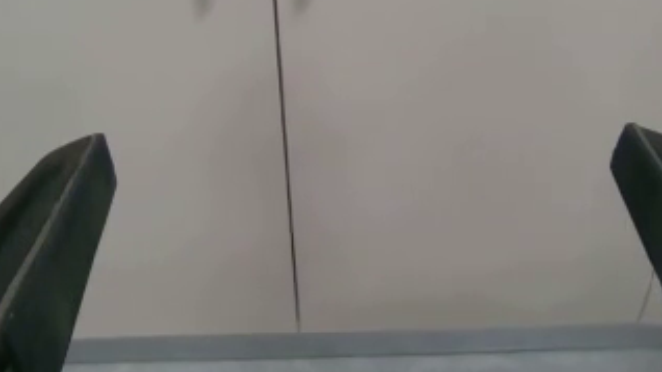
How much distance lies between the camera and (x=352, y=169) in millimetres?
668

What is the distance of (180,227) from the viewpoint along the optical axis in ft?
2.31

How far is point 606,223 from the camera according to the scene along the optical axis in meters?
0.72

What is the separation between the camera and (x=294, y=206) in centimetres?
69.3

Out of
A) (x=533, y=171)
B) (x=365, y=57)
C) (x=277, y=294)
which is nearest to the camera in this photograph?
(x=365, y=57)

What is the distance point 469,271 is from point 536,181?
13.3 centimetres

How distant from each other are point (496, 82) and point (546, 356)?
1.451 feet

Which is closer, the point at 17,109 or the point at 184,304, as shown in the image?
the point at 17,109

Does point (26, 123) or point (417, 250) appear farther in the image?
point (417, 250)

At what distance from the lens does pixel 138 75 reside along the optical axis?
60.0 centimetres

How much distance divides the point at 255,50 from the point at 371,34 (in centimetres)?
10.1

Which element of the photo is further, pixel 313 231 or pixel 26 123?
pixel 313 231

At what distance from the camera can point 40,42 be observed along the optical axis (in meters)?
0.58

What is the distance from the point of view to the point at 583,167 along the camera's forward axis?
2.213ft

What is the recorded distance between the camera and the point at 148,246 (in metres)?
0.72

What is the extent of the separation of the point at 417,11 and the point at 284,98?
141 millimetres

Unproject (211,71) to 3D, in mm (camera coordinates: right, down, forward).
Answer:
(-106, -101, 599)

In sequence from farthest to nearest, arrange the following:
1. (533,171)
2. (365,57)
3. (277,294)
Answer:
(277,294)
(533,171)
(365,57)

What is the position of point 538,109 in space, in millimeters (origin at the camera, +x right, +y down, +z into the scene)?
(190, -71, 631)

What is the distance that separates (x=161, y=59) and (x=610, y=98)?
40.7 cm

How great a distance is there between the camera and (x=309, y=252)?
0.73 m

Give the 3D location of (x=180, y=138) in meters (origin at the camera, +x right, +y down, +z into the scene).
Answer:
(-0.143, -0.045, 0.640)

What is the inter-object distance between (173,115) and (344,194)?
18.5 centimetres
